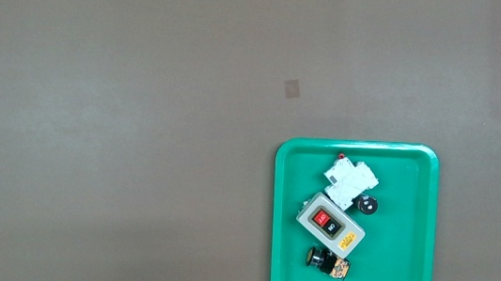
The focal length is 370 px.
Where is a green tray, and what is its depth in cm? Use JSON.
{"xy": [389, 279], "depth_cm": 61.9}
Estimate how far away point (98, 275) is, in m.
0.632
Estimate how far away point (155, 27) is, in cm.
60.7
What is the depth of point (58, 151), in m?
0.622
